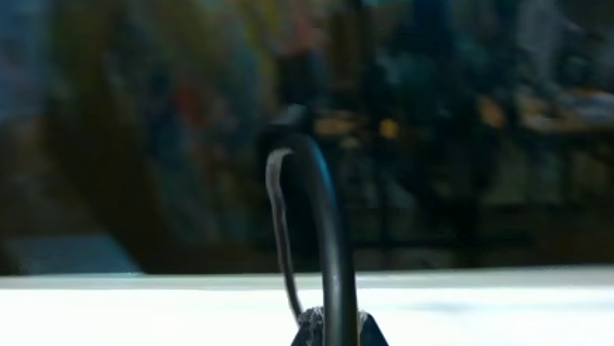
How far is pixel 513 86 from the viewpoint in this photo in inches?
21.03

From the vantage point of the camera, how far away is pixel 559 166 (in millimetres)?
546

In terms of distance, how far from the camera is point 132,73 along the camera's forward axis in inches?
25.67

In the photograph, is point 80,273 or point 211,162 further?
point 80,273

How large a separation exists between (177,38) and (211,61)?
0.054 meters

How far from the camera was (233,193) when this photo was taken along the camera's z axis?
26.19 inches

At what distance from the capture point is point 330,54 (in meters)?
0.576

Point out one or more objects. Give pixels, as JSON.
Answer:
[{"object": "thin black cable strand", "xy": [332, 220]}]

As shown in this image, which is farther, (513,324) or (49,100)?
(49,100)

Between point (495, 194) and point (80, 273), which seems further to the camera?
point (80, 273)

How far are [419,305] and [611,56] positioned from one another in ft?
1.216

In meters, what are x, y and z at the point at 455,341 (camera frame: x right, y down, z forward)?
(0.195, 0.219, 0.578)

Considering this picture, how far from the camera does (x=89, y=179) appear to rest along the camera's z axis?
72.0 centimetres

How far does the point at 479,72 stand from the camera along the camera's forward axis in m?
0.539

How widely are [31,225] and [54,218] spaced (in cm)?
4.9

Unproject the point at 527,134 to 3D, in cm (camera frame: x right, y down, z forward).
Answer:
(26.9, -4.7, 54.4)

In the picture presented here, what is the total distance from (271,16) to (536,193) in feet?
1.315

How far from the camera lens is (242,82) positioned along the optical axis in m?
0.616
